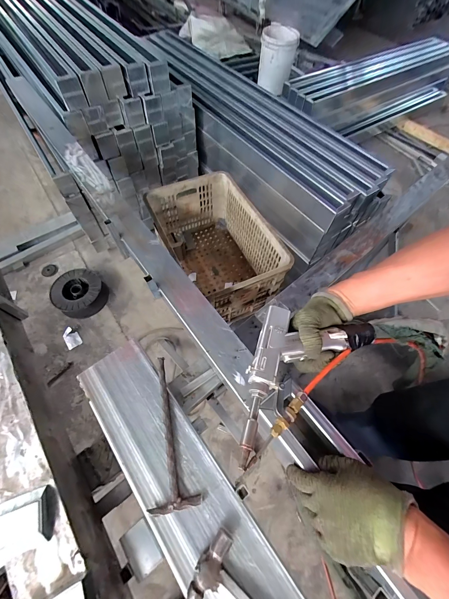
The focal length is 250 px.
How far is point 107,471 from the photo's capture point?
0.513 m

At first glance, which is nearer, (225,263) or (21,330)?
(21,330)

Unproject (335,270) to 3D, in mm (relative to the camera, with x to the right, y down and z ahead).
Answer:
(345, -89, 768)

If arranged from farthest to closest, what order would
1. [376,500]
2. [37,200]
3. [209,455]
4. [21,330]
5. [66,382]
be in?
[37,200]
[66,382]
[21,330]
[209,455]
[376,500]

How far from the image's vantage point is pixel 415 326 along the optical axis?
449 millimetres

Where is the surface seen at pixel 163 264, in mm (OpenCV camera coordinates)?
(-156, -91, 637)

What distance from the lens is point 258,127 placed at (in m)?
1.122

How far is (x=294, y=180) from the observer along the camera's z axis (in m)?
0.951

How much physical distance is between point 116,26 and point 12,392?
1.330 metres

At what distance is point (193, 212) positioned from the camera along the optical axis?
1097 mm

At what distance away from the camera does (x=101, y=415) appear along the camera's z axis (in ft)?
1.702

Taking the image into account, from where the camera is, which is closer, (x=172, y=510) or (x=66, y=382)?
(x=172, y=510)

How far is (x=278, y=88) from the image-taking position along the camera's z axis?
221.9 cm

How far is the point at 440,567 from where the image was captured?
24.6 centimetres

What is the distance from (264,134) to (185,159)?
0.450 metres

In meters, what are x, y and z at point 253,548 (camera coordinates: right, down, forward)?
(0.049, 0.427, 0.425)

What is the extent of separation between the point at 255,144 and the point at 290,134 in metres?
0.161

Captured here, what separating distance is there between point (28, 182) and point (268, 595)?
2428 millimetres

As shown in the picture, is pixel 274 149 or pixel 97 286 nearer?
pixel 274 149

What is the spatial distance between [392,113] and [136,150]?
2.180 meters

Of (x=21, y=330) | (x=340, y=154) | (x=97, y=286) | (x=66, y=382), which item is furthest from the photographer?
(x=97, y=286)

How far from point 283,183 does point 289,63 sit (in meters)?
1.825

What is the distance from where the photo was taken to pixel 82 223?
1.268m
